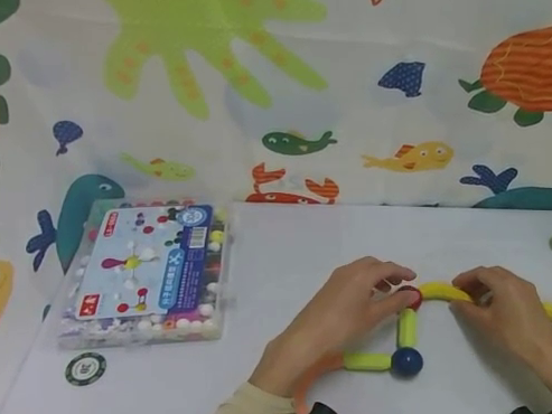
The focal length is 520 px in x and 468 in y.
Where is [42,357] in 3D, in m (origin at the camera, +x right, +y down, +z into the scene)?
(-0.246, 0.184, 0.632)

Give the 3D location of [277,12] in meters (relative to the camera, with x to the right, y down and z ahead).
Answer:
(0.004, -0.190, 0.488)

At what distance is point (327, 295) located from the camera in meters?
0.487

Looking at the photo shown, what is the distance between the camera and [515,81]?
0.504 meters

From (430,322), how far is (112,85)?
0.447 m

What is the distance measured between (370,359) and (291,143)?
0.948ft

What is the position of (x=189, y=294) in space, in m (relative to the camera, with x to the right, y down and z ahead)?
(-0.091, 0.108, 0.608)

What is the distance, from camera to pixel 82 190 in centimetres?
73.8

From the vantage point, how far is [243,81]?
565mm

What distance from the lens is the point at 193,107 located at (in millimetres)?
613

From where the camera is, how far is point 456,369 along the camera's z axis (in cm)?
53.9

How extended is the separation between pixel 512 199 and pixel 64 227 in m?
0.569

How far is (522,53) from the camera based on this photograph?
1.564ft

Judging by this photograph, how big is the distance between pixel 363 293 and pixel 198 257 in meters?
0.228

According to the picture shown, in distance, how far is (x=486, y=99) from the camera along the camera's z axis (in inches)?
21.14

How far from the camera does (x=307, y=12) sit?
0.482 m
